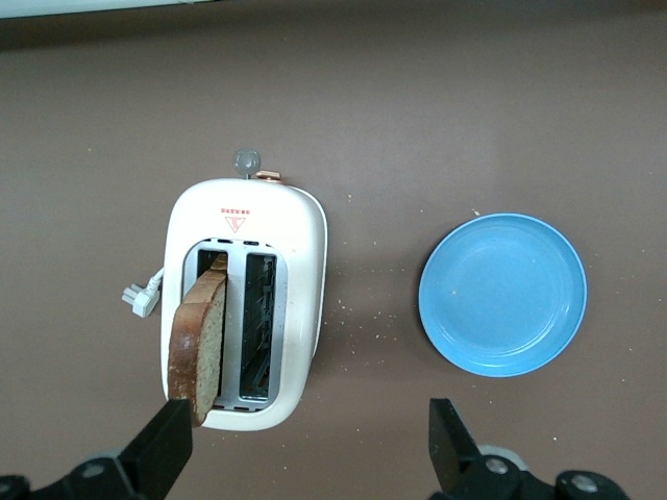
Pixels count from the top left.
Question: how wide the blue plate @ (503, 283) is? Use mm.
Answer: 197 millimetres

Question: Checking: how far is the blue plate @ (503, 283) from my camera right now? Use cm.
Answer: 49.0 centimetres

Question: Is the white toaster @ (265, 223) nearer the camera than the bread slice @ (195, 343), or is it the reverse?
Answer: the bread slice

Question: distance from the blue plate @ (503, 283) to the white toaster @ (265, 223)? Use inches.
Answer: 12.3 inches

